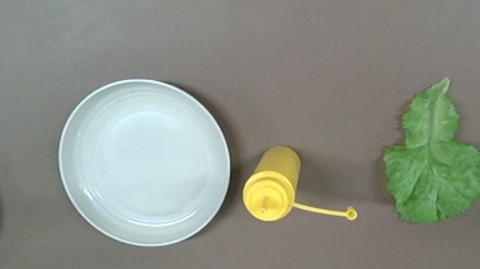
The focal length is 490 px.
depth order the yellow squeeze bottle at (269, 190) vs the cream plate at (142, 147) - farther	The cream plate.
width (the cream plate at (142, 147))	197 millimetres.
the lettuce leaf at (433, 171)–the yellow squeeze bottle at (269, 190) distance	224 millimetres.
